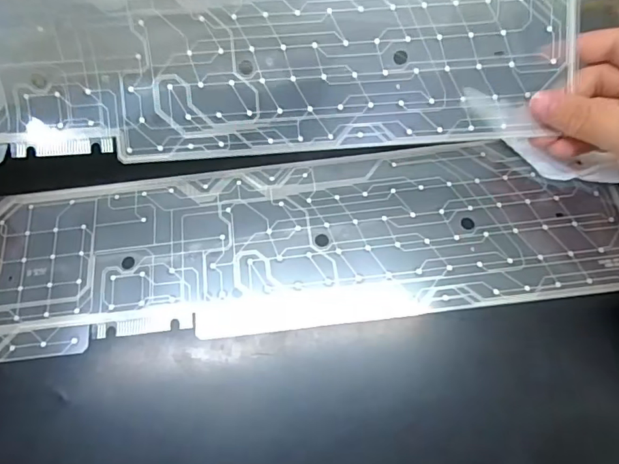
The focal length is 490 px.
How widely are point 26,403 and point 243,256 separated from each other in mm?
151

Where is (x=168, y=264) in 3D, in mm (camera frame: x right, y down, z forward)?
(-91, 20, 314)

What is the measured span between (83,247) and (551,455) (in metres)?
0.299

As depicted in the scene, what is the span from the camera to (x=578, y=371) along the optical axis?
0.295m

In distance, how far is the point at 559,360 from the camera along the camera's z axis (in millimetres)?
297

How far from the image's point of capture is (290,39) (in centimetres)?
28.9

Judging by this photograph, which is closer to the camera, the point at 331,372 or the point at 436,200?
the point at 331,372

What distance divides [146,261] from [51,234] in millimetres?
71

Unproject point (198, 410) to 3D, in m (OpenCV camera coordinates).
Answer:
(-0.063, 0.099, 0.282)

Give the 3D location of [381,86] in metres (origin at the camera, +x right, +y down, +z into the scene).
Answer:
(0.043, -0.090, 0.301)

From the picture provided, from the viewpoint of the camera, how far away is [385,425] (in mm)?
284

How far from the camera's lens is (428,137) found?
0.311m

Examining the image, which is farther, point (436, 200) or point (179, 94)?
point (436, 200)

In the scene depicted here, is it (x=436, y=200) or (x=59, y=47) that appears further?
(x=436, y=200)

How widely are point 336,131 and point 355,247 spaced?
74mm

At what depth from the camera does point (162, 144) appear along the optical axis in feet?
0.980

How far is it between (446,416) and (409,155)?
0.164 m

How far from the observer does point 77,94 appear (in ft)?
0.956

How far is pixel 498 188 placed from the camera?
335mm

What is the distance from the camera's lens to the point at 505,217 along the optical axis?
32.7 centimetres

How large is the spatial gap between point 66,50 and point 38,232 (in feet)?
0.403
